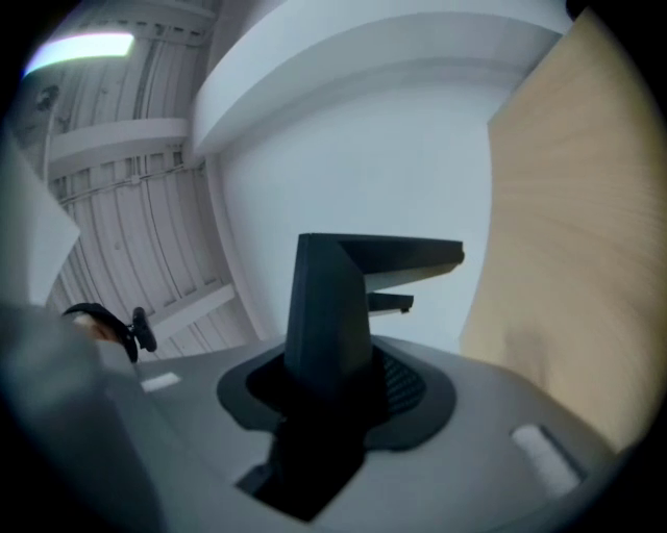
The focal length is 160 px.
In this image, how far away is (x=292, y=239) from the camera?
3.156ft

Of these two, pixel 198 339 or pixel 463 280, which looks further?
pixel 198 339

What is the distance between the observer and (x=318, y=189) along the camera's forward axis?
754mm

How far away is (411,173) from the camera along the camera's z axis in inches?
21.17

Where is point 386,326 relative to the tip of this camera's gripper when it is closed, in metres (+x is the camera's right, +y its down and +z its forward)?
(0.308, 0.330, 0.773)

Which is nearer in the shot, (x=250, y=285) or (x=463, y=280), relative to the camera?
(x=463, y=280)

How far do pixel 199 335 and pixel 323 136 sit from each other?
210.6 cm

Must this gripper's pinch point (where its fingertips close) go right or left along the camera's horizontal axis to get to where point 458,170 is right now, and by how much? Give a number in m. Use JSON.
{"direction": "right", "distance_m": 0.463}

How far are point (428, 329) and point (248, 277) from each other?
1508mm

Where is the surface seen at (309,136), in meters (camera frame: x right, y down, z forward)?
(-0.133, -0.625, 0.651)

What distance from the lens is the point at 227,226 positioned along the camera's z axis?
1205 mm

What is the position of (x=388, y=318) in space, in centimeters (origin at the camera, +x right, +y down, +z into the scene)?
(30.2, 32.0, 85.1)

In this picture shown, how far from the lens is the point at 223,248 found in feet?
3.94

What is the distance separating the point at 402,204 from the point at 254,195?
94.0 centimetres

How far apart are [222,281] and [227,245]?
54.6cm

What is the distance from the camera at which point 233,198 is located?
3.548ft

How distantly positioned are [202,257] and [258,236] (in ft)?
2.70

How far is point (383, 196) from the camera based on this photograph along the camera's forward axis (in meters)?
0.63

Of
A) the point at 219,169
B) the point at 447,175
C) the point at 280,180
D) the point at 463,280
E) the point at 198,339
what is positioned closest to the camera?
the point at 447,175

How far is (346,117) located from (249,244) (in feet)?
3.62

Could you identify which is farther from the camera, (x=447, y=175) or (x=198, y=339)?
(x=198, y=339)

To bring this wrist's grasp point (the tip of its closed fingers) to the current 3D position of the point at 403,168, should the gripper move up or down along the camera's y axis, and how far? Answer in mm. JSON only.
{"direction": "up", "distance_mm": 430}

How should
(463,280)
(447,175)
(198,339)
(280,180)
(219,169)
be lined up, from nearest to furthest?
1. (447,175)
2. (463,280)
3. (280,180)
4. (219,169)
5. (198,339)

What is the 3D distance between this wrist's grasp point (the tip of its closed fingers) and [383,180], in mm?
667

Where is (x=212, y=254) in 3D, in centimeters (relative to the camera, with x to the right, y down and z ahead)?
(-129.6, -8.5, 139.9)

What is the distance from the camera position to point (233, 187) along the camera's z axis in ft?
3.41

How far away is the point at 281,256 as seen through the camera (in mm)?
1063
